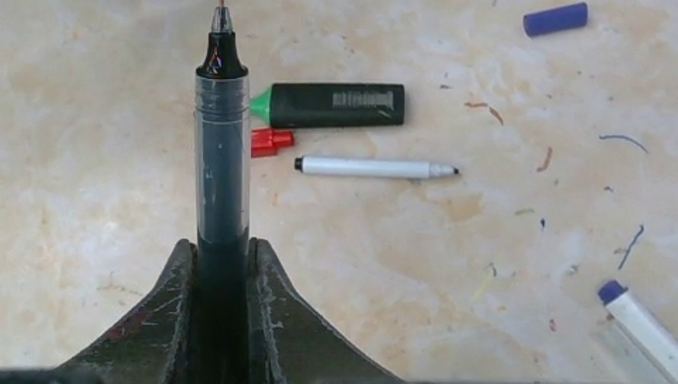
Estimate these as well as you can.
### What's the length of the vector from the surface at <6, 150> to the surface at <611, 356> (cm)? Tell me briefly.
Measured point to point, the surface at <6, 150> and the surface at <611, 356> are 35.7 cm apart.

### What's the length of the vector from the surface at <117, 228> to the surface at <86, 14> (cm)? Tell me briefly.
Measured point to point, the surface at <117, 228> and the surface at <86, 14> are 16.2 cm apart.

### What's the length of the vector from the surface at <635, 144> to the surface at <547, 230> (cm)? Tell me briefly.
Measured point to point, the surface at <635, 144> and the surface at <547, 230> are 6.2 cm apart.

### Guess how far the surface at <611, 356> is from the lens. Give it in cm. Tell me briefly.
The surface at <611, 356> appears at a camera distance of 29.1 cm.

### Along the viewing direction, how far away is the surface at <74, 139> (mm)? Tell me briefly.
Along the camera's viewing axis, the surface at <74, 139> is 366 mm out.

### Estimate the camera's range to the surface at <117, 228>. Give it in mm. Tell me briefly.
The depth of the surface at <117, 228> is 340 mm.

